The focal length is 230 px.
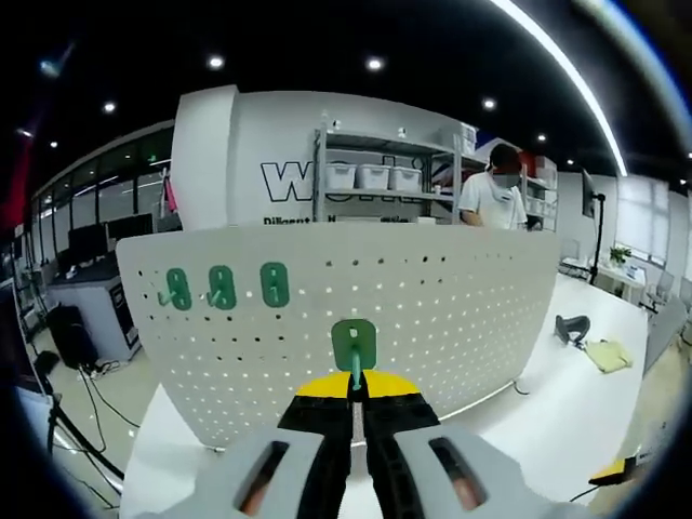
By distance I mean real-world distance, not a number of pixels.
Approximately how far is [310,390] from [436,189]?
274.7 cm

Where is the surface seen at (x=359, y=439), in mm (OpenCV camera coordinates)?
(13, 300, 309)

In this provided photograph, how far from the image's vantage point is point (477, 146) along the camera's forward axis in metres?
2.91

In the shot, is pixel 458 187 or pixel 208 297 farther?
pixel 458 187

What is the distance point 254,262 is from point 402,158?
9.533ft

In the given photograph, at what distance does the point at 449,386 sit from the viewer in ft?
1.06

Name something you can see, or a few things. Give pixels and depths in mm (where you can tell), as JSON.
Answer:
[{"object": "person", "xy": [492, 197], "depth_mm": 1253}, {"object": "white table", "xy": [585, 410]}, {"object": "yellow cloth", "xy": [609, 355]}, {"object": "white pegboard mounting plate", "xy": [433, 314], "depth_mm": 262}]

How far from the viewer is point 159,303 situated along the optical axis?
0.578 feet

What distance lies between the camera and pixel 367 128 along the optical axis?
2.45m

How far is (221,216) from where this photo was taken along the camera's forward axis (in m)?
2.06

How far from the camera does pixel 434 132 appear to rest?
267.7 centimetres

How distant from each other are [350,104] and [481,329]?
2893 mm

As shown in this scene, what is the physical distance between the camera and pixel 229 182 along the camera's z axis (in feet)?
7.17

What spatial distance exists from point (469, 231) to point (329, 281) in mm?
174

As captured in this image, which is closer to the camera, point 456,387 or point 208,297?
point 208,297

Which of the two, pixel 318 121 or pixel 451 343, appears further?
pixel 318 121

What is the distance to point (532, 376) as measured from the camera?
412 mm

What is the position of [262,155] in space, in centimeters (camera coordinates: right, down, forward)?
(-101.1, -123.2, 221.9)
